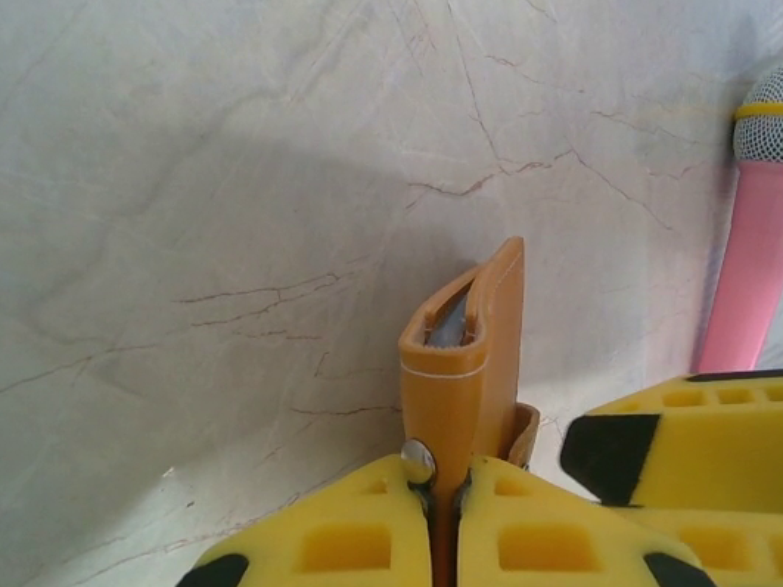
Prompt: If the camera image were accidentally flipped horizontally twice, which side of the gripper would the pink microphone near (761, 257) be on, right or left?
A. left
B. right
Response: B

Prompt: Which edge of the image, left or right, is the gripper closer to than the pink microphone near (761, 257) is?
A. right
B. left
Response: B

